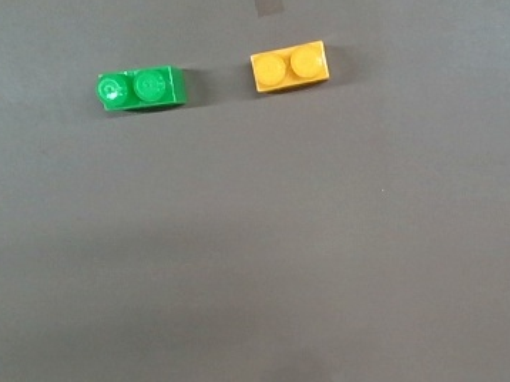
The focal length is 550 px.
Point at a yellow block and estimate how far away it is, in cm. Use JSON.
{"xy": [295, 66], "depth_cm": 45.7}
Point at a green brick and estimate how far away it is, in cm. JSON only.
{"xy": [143, 87], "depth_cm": 46.1}
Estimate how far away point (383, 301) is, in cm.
54.5
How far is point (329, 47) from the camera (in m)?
0.497
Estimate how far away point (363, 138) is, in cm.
51.4
